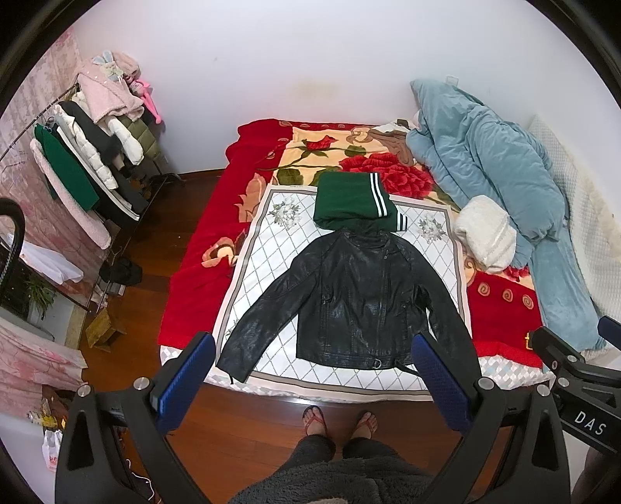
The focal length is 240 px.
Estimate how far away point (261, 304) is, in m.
0.724
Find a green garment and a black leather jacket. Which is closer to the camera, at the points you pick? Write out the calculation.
Green garment: pixel (354, 202), depth ≈ 82.9 cm
Black leather jacket: pixel (361, 293), depth ≈ 73.0 cm
Comparison: 73.0 < 82.9
Closer to the camera: black leather jacket
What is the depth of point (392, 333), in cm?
65.2
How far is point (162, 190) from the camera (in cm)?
174.9
